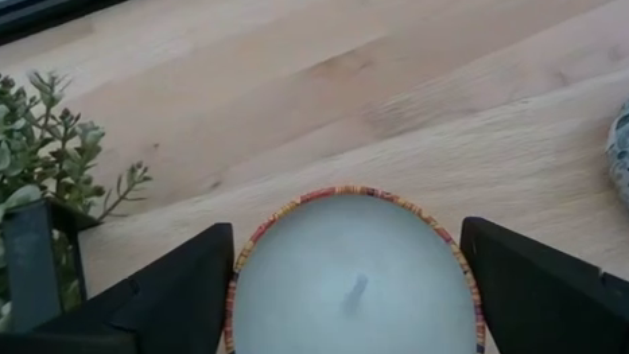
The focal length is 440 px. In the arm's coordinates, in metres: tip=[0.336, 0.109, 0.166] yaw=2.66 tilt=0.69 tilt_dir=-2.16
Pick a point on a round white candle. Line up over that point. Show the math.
Round white candle: at (353, 296)
Where the gripper would land: (343, 235)
Gap right in the image ≈ 0.001 m
Gap up in the image ≈ -0.015 m
Image right, in the arm's axes = (cos(yaw), sin(yaw)) = (cos(2.66), sin(2.66)) = (-0.886, 0.463)
Image up, in the arm's axes = (-sin(yaw), cos(yaw)) = (-0.463, -0.886)
Move = gap right · image right + gap up · image up = 0.001 · (-0.886, 0.463) + (-0.015) · (-0.463, -0.886) = (0.006, 0.014) m
Goal = tip + move = (0.336, 0.109) + (0.006, 0.014) = (0.342, 0.123) m
Distance to move = √(0.006² + 0.014²) = 0.015 m
Lined up before the move (within 0.02 m)? 0.015 < 0.02, so yes
